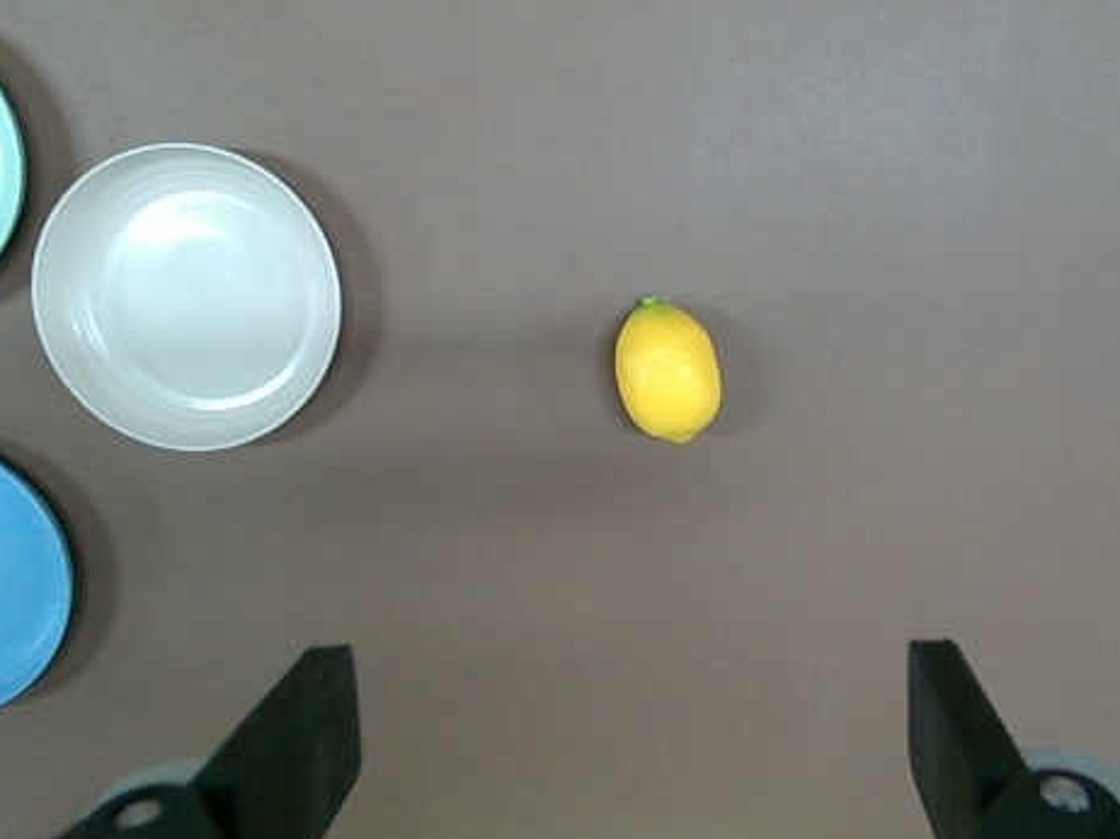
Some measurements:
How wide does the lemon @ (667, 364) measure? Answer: Close to 6.2 cm.
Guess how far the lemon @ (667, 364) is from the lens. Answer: 56.0 cm or so.
